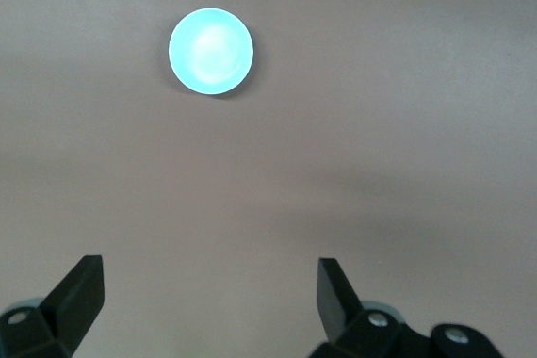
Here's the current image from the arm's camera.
How much reach is still needed along the approach axis to get level with the blue bowl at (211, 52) in inches? Round it.
16 inches
Across and up/down, how far is the blue bowl from where the TCP is pointing in inches? Round it.
1 inch left, then 5 inches up
